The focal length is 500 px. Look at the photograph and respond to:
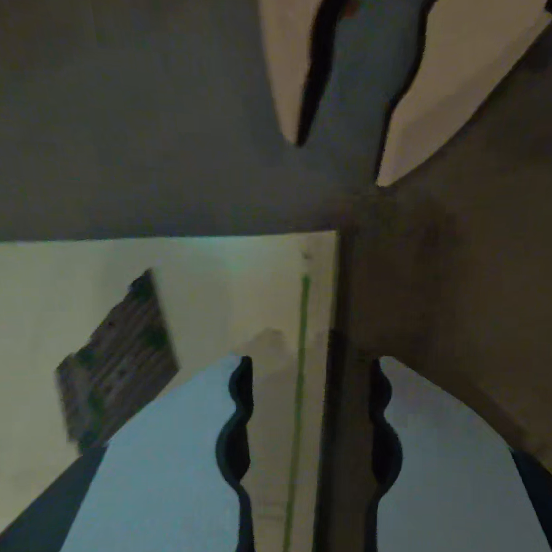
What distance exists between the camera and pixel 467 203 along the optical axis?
172 millimetres

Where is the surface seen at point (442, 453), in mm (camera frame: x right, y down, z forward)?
(31, 33, 85)

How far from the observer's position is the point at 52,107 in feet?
0.811

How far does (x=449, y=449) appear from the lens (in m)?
0.086

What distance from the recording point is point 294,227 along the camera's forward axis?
0.190 m

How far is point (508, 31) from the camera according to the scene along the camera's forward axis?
12.6 centimetres

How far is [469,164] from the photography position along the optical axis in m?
0.176

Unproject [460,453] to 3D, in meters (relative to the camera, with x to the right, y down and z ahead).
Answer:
(0.035, 0.033, 0.084)

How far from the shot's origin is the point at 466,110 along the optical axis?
14.0cm

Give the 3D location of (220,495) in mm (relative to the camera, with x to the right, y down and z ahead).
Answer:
(-9, 37, 76)

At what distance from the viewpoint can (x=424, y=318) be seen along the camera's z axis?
0.163 meters

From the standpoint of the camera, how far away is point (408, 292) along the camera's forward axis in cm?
16.8
